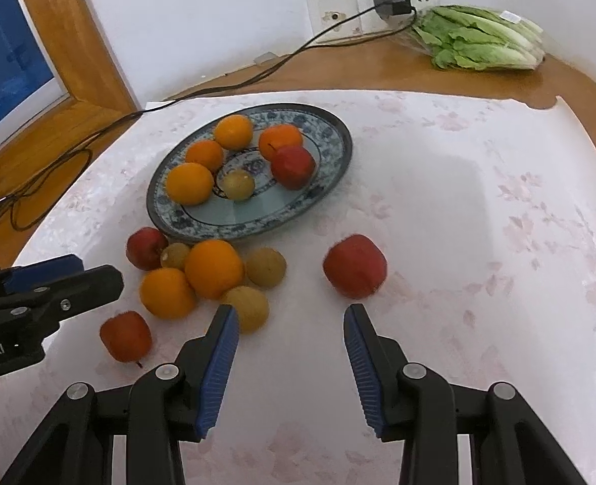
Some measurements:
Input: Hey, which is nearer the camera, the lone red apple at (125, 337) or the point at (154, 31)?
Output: the lone red apple at (125, 337)
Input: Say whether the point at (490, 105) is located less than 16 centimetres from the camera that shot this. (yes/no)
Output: no
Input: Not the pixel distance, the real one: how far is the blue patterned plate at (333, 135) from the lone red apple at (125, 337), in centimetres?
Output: 21.3 centimetres
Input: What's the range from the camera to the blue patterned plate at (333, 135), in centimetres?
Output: 24.7 centimetres
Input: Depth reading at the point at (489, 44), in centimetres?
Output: 29.5 centimetres
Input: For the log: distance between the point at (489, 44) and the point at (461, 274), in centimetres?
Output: 35.0 centimetres
